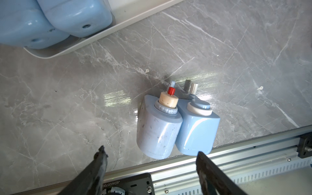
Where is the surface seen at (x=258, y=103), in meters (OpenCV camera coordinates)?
(0.237, 0.016, 0.246)

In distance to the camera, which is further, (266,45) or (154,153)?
(266,45)

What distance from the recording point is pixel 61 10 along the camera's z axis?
0.10 metres

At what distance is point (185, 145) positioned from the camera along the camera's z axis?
0.16 metres

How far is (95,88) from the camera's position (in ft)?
0.65

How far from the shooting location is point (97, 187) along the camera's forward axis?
7.8 cm

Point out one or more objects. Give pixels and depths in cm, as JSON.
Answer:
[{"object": "tabletop", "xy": [67, 101], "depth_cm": 19.9}, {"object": "rail", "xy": [235, 165], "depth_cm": 29.3}]

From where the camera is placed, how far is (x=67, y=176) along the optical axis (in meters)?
0.24

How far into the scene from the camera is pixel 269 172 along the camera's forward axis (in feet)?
1.03

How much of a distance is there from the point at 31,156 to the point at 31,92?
0.13 meters

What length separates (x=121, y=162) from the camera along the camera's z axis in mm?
250

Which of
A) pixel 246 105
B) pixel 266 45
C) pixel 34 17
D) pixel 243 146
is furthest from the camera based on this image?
pixel 243 146

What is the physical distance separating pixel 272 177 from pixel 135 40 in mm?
510

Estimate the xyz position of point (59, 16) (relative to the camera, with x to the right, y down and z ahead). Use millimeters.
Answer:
(-84, -67, 99)

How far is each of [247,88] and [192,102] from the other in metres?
0.16

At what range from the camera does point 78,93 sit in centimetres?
19.7

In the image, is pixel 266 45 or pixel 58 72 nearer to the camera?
pixel 58 72

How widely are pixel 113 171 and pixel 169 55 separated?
269mm
